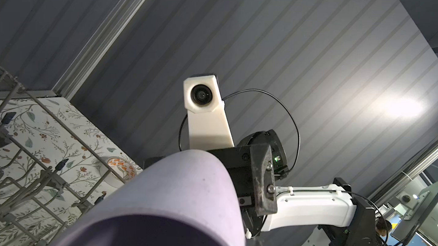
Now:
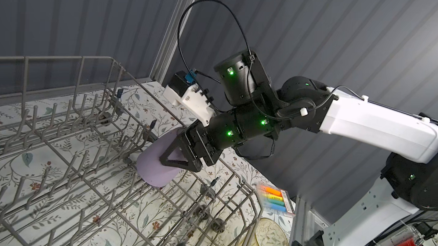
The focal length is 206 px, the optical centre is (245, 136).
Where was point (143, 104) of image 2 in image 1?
[40, 127]
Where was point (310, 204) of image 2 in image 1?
hidden
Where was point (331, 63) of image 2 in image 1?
[266, 111]
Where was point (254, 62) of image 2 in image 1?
moved
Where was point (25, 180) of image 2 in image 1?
out of view
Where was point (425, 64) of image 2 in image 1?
[335, 123]
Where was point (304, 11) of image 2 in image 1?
[246, 60]
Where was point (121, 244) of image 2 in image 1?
out of view
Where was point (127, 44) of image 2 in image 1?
[25, 48]
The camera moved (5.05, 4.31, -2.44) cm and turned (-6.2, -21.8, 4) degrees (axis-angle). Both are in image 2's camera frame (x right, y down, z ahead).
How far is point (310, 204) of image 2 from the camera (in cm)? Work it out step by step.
In image 1: hidden, so can't triangulate
Depth ≈ 80.9 cm
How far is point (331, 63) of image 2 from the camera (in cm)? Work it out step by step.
In image 1: (266, 111)
Lens distortion: small, but non-square pixels can throw off triangulation
Depth ≈ 63.2 cm
